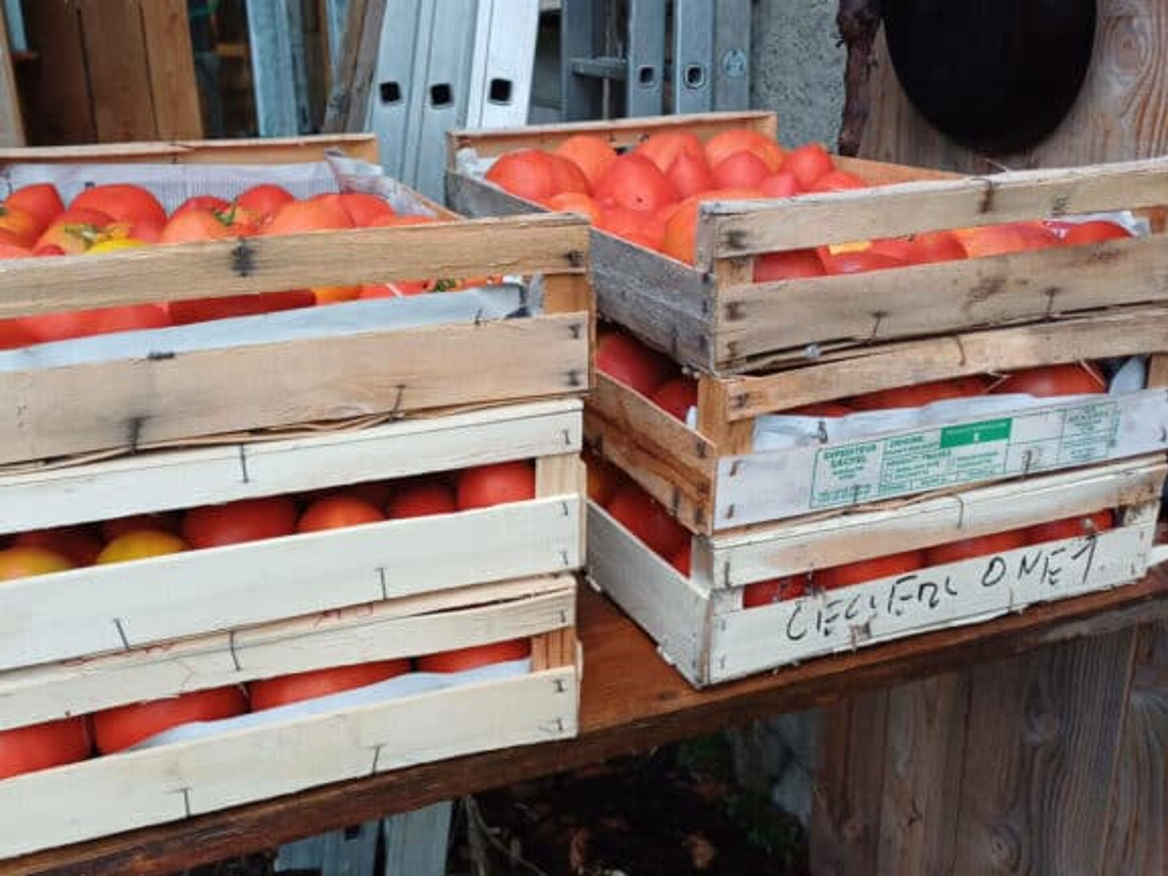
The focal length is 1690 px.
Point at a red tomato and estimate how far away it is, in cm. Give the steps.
Position in the image: (321, 682)
Endpoints: (250, 698), (410, 664)
Apparent size = √((410 − 250)² + (698 − 664)²) = 164 px
Real size ≈ 9.3 cm
Distance = focal length × real size / apparent size = 1690 × 9.3 / 164 = 95.8 cm
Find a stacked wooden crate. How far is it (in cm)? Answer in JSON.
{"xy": [868, 357], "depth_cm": 103.6}
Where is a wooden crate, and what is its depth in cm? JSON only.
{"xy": [183, 380], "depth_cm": 89.5}
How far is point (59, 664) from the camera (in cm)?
91.2
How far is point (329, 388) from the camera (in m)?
0.92
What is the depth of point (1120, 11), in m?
1.35
